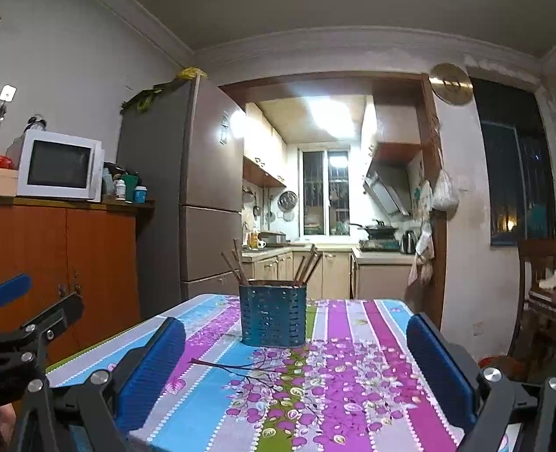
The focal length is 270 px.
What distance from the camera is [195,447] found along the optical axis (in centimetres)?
23.0

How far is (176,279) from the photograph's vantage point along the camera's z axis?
3.893ft

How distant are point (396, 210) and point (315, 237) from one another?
1.55 m

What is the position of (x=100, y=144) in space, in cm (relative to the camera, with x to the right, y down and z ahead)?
(-71.4, -33.5, 87.3)

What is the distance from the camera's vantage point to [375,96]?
6.152 ft

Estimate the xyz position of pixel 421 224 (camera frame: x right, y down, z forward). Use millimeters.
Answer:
(1148, -23, 1957)

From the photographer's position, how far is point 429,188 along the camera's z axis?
1593 millimetres

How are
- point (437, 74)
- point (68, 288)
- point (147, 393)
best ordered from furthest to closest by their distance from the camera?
point (437, 74) → point (68, 288) → point (147, 393)

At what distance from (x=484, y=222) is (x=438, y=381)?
1865 mm

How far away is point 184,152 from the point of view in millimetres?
1197

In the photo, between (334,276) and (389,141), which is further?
(334,276)

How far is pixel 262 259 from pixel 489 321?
1898 millimetres

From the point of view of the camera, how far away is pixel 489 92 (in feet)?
4.80

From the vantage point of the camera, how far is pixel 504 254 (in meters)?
1.35

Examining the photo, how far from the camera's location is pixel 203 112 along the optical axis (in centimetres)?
126.4

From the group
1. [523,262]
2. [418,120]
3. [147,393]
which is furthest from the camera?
[418,120]

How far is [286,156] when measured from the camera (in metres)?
3.89

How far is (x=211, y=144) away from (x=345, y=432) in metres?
1.36

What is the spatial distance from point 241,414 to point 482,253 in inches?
69.99

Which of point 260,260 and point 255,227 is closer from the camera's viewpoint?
point 260,260

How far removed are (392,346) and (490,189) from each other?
1.62 m

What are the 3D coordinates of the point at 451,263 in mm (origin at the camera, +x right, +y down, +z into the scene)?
(1097, 221, 1446)

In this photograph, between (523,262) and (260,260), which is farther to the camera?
(260,260)
